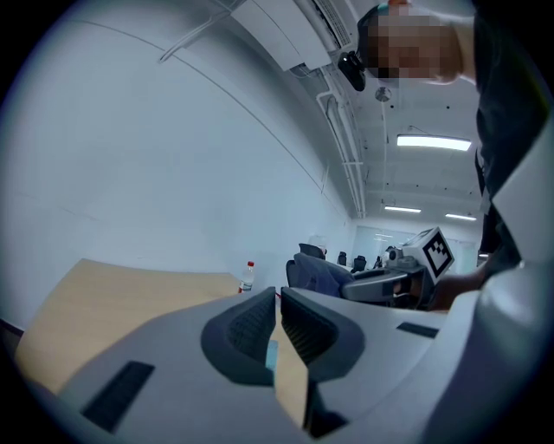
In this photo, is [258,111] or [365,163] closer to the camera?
[258,111]

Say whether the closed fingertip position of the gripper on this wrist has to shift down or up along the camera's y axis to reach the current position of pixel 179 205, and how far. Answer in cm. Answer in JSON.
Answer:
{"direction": "up", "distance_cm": 15.9}

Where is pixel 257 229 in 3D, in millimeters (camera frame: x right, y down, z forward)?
(-165, 62, 1209)

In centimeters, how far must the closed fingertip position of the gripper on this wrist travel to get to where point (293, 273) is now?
94.9

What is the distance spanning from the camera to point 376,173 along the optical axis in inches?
120.09

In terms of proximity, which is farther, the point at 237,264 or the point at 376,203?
the point at 376,203

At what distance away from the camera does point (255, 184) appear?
3.763 feet

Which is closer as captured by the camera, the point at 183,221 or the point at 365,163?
the point at 183,221

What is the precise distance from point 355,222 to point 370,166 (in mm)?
2106

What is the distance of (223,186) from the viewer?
92.6 centimetres

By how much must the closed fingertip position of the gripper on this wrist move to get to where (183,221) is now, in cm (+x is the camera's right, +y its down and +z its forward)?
(-59.4, -6.1, 62.4)

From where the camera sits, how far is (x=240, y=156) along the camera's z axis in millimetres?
994

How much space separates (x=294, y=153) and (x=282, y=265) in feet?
4.584

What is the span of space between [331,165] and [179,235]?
9.295 feet

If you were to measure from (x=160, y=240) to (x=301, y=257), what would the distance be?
838 millimetres

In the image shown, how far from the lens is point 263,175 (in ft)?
3.948

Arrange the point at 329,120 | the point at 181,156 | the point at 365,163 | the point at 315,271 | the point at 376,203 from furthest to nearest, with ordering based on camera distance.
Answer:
the point at 376,203 > the point at 365,163 > the point at 329,120 > the point at 181,156 > the point at 315,271

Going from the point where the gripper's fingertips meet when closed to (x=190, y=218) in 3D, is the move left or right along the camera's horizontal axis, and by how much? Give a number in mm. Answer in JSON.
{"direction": "left", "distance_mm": 558}

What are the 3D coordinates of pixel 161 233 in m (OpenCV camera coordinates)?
(-0.681, 0.066, 0.638)

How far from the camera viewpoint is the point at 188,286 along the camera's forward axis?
590 millimetres

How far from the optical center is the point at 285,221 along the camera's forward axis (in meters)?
1.507

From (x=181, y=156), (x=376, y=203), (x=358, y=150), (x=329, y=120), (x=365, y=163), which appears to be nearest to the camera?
(x=181, y=156)

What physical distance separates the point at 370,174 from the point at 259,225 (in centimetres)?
382.4

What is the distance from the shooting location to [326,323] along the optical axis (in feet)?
0.175

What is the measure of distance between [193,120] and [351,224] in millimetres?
5070

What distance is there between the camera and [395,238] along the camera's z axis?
137.42 inches

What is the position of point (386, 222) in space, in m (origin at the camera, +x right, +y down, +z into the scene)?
(3.888, -0.010, 3.764)
